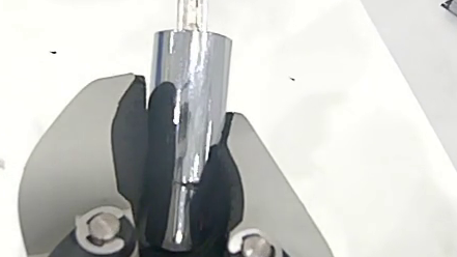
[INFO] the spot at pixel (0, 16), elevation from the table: 0 inches
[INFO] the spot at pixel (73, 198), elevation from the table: 11 inches
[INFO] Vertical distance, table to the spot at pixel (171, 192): 11 inches
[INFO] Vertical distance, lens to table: 15 inches
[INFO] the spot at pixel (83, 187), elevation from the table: 11 inches
